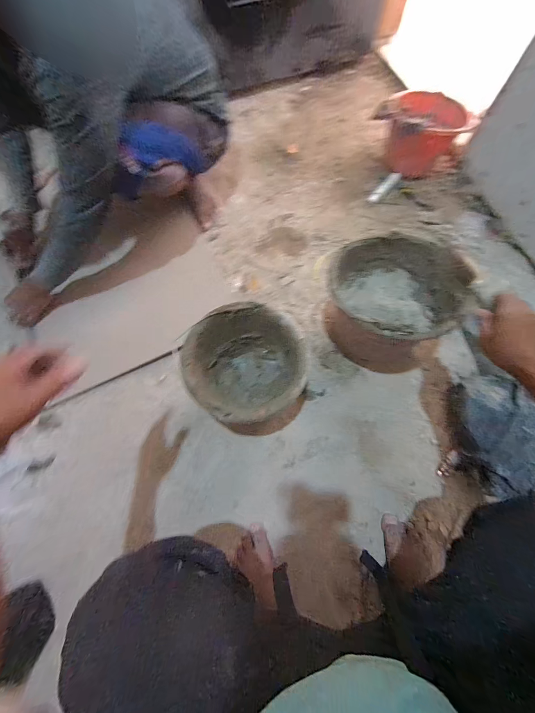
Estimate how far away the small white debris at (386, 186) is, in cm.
90.1
